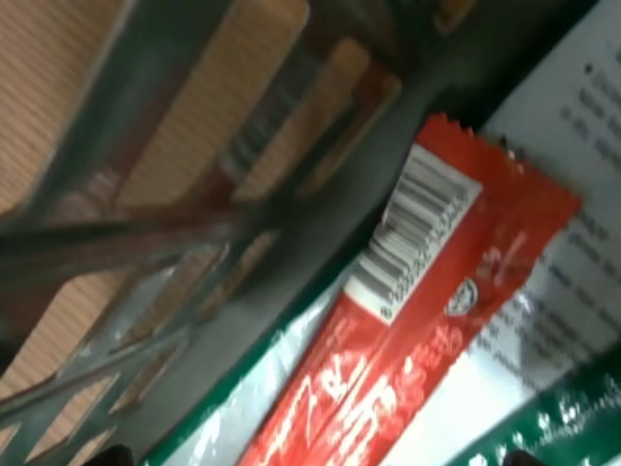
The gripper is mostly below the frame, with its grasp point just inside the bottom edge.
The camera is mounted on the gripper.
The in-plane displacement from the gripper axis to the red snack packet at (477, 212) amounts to 3.3 cm right and 4.2 cm up.
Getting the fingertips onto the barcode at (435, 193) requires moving 2.5 cm right, 4.5 cm up and 2.4 cm forward.
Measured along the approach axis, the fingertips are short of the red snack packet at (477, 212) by 2.1 cm.
